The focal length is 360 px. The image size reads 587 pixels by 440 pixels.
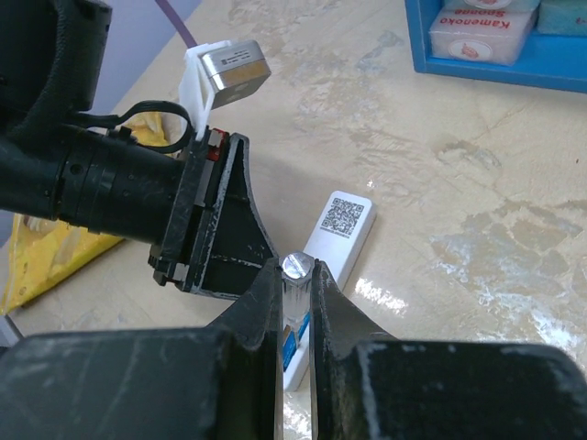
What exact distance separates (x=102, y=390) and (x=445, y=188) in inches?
10.92

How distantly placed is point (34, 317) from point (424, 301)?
399 millimetres

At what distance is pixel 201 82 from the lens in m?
0.21

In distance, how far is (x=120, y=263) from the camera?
36.9cm

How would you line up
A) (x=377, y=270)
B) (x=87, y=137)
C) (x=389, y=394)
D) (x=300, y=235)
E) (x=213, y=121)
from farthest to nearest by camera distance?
(x=213, y=121) > (x=300, y=235) > (x=377, y=270) > (x=87, y=137) > (x=389, y=394)

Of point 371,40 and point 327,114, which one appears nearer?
point 327,114

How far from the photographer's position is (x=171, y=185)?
20.5 cm

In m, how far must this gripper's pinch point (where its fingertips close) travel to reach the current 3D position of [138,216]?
0.10

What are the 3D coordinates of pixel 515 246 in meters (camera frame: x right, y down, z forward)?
(0.142, 0.014, 0.238)

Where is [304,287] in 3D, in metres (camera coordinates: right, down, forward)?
(0.002, 0.022, 0.130)

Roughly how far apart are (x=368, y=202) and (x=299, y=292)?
0.497ft

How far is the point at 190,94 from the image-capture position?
8.48 inches

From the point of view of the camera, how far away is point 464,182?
27.0 centimetres

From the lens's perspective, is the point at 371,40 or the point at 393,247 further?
the point at 371,40

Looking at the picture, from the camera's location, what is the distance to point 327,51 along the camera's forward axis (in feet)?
1.29

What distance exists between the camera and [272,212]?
32.5 cm

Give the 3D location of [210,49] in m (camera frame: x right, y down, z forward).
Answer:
(-0.053, -0.103, 0.209)

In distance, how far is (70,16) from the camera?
5.93 inches

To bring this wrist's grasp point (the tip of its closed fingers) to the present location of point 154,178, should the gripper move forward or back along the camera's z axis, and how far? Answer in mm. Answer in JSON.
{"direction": "forward", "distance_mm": 52}

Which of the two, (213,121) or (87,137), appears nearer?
(87,137)

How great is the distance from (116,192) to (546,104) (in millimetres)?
307

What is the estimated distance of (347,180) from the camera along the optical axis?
0.31 m

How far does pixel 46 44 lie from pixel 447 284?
0.841 ft

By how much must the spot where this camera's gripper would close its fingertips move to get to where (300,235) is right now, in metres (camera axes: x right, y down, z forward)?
(0.001, -0.010, 0.155)

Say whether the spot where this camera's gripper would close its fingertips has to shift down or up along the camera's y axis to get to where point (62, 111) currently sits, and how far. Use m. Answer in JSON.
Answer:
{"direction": "up", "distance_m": 0.072}

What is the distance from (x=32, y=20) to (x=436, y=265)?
0.26 metres

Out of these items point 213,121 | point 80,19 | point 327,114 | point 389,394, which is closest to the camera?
point 389,394
